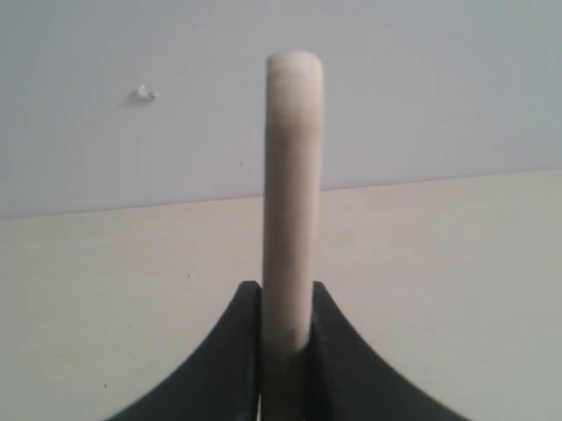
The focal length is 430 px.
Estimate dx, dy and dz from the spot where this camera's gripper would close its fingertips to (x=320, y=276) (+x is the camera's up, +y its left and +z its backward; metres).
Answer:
(-0.041, -0.036, -0.261)

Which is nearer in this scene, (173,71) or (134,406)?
(134,406)

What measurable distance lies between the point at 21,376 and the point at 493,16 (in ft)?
1.587

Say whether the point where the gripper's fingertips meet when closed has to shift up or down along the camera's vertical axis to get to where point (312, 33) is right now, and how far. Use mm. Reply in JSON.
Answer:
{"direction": "up", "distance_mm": 178}

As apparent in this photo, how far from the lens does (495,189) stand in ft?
1.581

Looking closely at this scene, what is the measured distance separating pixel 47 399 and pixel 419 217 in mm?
355

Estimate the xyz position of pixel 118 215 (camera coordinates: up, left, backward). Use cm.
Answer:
(-2.4, 17.8, -48.1)

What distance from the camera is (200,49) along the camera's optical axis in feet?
1.316

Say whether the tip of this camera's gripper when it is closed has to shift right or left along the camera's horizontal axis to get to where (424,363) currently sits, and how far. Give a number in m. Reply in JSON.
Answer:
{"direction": "right", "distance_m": 0.101}

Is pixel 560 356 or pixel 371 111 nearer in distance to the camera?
pixel 560 356

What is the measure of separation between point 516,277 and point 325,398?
1.160ft

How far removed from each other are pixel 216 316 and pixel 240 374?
28.8cm

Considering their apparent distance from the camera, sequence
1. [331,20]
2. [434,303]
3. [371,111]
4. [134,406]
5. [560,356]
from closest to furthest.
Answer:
[134,406]
[560,356]
[434,303]
[331,20]
[371,111]

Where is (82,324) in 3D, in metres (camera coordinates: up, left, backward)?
(-0.105, 0.158, -0.349)

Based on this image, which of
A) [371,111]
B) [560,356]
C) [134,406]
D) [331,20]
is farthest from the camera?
[371,111]

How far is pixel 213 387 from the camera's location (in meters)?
0.069

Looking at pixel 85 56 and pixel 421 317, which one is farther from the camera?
pixel 85 56

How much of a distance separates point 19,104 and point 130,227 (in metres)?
0.157

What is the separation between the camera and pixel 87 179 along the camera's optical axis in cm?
46.7

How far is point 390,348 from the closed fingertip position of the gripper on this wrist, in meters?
0.226

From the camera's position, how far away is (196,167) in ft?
1.531

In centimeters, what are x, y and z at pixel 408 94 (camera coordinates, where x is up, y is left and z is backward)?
(9.9, -12.8, -43.3)

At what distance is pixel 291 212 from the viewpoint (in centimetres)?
8.3

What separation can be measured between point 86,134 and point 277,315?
411 mm

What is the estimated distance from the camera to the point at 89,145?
1.465 ft

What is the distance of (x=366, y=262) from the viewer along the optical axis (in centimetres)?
39.3

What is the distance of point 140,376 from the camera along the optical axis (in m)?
0.306
